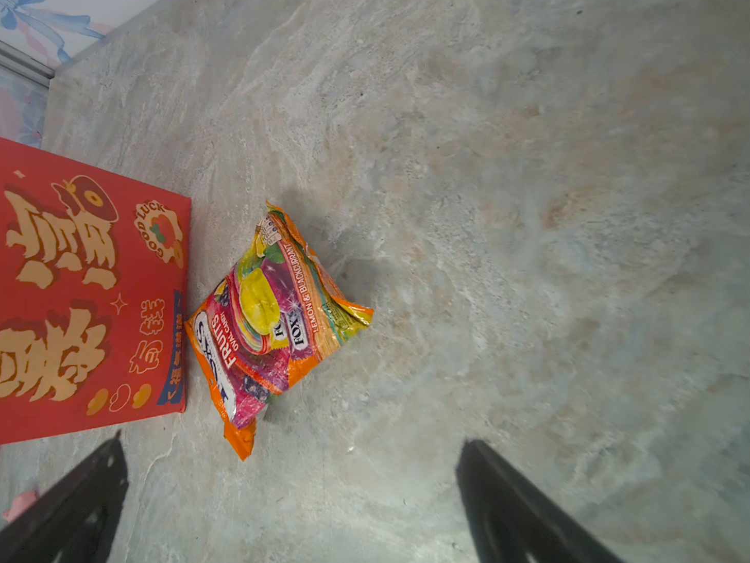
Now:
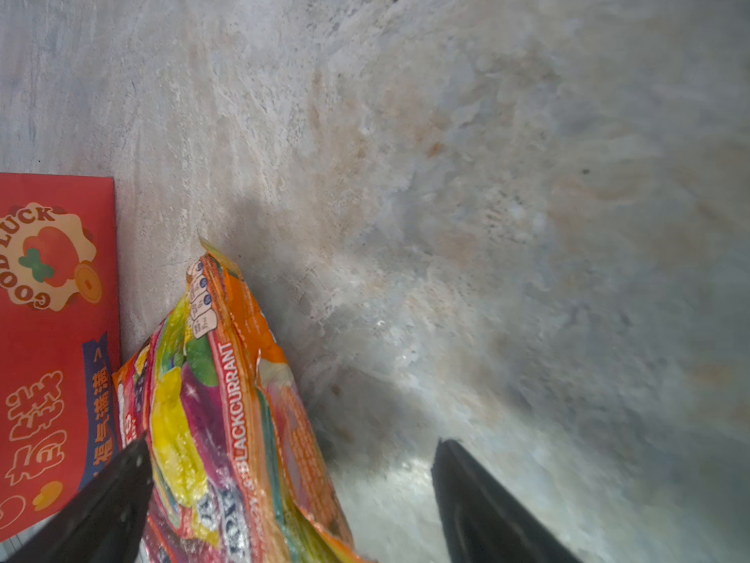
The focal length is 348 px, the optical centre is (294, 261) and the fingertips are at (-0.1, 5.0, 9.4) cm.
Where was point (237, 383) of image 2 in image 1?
[295, 259]
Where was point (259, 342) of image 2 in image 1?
[305, 245]
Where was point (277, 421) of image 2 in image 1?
[319, 271]
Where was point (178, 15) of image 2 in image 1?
[247, 106]
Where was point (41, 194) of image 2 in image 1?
[158, 197]
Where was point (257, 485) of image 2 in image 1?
[311, 295]
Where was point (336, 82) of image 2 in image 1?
[337, 128]
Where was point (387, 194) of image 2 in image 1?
[364, 171]
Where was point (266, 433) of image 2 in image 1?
[314, 274]
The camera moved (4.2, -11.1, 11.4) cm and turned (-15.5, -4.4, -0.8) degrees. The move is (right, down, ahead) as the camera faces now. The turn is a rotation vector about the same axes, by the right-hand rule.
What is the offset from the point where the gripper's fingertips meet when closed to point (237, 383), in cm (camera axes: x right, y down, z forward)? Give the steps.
Same point in image 1: (295, 259)
Lens distortion: small
With the camera's turn undone = (295, 259) rotated by (15.5, 4.4, 0.8) degrees = (323, 162)
Disparity in y = 162 - 383 = -221 px
Pixels from centre = 162 - 261 = -99 px
Depth = (focal length * move down - pixels from centre * move ahead) / disparity = (348 * (-11.1) - (-99) * 11.4) / (-221) = (-3862.8 - (-1128.6)) / (-221) = -2734.2 / (-221) = 12.4 cm
Right of the camera ~ -2.0 cm
Down from the camera ~ 4.1 cm
From the fingertips = (right, down, depth) - fingertips = (-2.0, 4.1, 12.4) - (-0.1, 5.0, 9.4) = (-1.9, -0.9, 3.0) cm
Would closing now pinch that exact spot? no
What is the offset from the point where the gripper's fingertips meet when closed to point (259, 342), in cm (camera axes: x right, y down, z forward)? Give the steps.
Same point in image 1: (305, 245)
Lens distortion: small
With the camera's turn undone = (305, 245) rotated by (15.5, 4.4, 0.8) degrees = (334, 147)
Disparity in y = 147 - 342 = -195 px
Pixels from centre = 147 - 261 = -114 px
Depth = (focal length * move down - pixels from centre * move ahead) / disparity = (348 * (-11.1) - (-114) * 11.4) / (-195) = (-3862.8 - (-1299.6)) / (-195) = -2563.2 / (-195) = 13.1 cm
Right of the camera ~ -1.3 cm
Down from the camera ~ 2.8 cm
From the fingertips = (right, down, depth) - fingertips = (-1.3, 2.8, 13.1) - (-0.1, 5.0, 9.4) = (-1.2, -2.2, 3.7) cm
Would closing now pinch that exact spot? no
